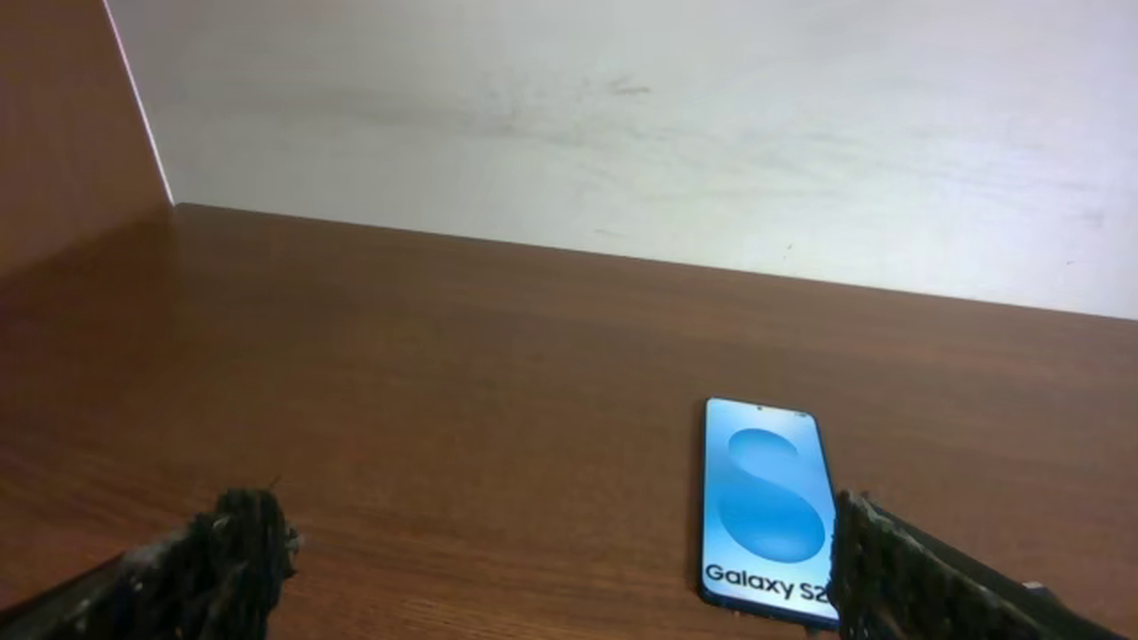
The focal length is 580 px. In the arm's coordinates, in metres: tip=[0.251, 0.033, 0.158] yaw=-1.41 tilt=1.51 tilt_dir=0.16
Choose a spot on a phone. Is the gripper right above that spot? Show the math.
Phone: pixel (769, 491)
Going straight down, the gripper lands: below the image
Error right in the image ≈ 0.124 m
Error up in the image ≈ 0.175 m
Image right, in the arm's axes = (cos(yaw), sin(yaw)) = (cos(-1.41), sin(-1.41)) = (0.160, -0.987)
Image up, in the arm's axes = (-sin(yaw), cos(yaw)) = (0.987, 0.160)
Move = error right · image right + error up · image up = 0.124 · (0.160, -0.987) + 0.175 · (0.987, 0.160) = (0.193, -0.094) m
Goal = tip + move = (0.251, 0.033) + (0.193, -0.094) = (0.444, -0.061) m
Length of the move = √(0.193² + (-0.094)²) = 0.215 m
Lined up (within 0.02 m)? 0.215 ≥ 0.02, so no
